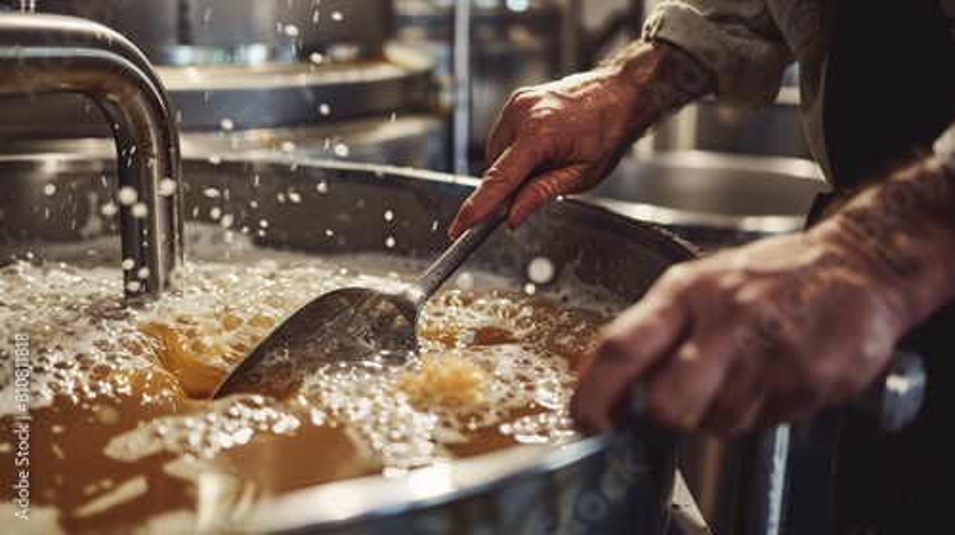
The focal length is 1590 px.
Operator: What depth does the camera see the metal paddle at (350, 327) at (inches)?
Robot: 45.8 in.
